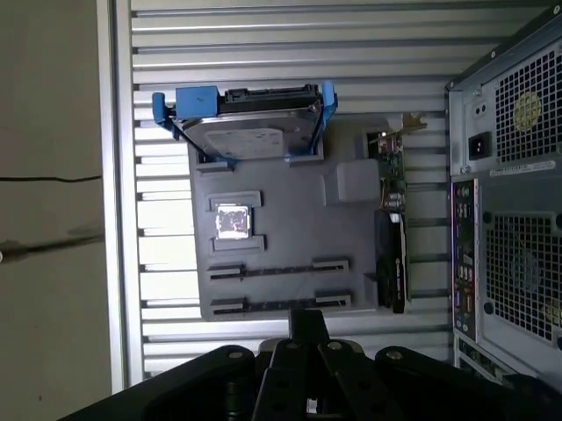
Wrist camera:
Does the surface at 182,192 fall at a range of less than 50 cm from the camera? Yes.
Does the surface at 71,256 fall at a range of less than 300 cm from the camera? Yes.
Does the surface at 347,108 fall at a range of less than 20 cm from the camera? No.
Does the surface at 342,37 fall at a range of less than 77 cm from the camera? Yes.
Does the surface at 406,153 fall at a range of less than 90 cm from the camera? Yes.
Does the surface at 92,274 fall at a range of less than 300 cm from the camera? Yes.
